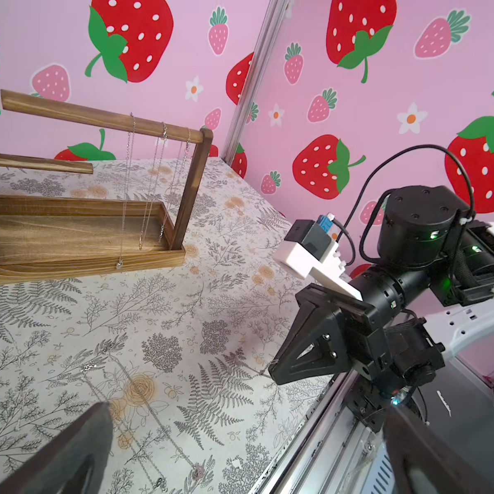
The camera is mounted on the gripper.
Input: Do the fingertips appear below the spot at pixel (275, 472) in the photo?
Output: no
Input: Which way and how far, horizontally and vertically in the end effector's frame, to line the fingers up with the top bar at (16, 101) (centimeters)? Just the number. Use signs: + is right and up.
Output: [-23.9, 9.3]
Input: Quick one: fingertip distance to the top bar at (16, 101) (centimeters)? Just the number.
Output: 35.9
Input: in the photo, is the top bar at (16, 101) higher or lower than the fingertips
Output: higher
